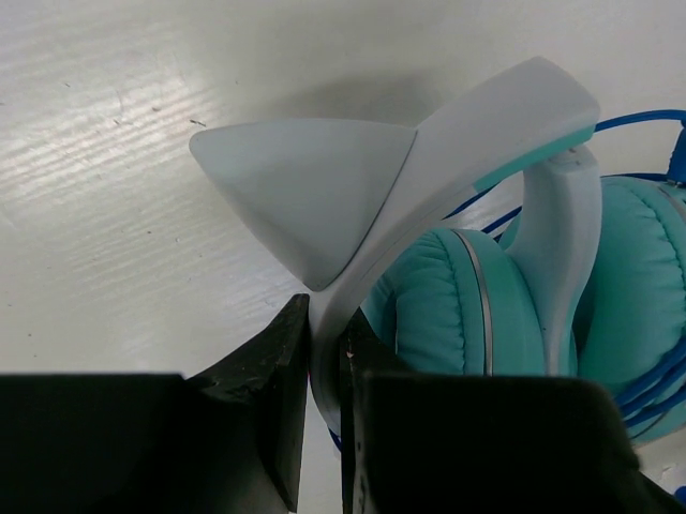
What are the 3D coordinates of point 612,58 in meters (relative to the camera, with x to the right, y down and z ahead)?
(0.132, -0.099, 0.203)

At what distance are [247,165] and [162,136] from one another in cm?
9.9

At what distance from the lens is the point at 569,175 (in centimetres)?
8.2

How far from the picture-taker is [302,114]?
0.595ft

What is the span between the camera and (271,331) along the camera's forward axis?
10.9 cm

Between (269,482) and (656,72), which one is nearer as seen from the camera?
(269,482)

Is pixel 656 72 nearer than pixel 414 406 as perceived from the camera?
No

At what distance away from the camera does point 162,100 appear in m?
0.167

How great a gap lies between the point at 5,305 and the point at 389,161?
186mm

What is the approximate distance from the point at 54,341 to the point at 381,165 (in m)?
0.183

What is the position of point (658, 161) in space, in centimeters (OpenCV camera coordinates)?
(17.5, -5.6, 23.1)

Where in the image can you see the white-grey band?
(504, 118)

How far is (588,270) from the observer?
97 mm

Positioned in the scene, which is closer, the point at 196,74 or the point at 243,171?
the point at 243,171

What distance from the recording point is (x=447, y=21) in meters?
0.181

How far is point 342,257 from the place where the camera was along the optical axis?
9.8cm

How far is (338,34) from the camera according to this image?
17.3cm

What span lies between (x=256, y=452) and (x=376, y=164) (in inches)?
2.47
